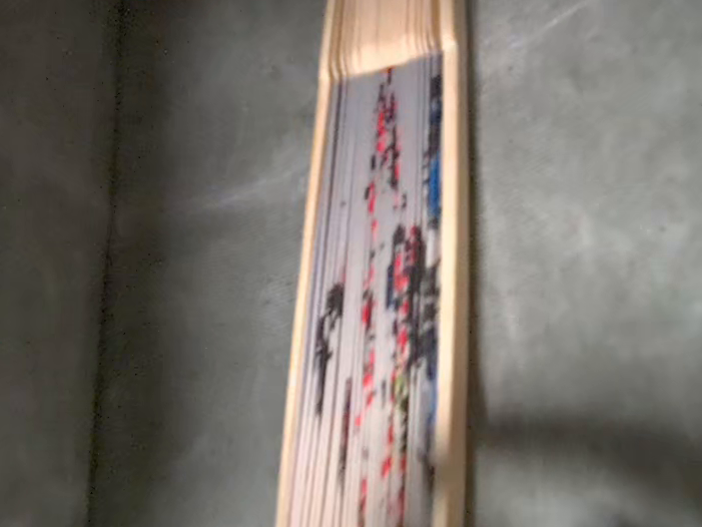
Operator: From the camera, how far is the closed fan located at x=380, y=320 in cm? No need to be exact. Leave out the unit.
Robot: 14
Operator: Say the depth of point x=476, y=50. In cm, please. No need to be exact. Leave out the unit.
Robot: 14
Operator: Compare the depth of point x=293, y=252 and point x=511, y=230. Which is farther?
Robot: point x=293, y=252
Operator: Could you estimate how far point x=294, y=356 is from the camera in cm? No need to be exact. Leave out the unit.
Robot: 15
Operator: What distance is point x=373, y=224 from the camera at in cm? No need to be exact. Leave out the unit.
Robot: 14
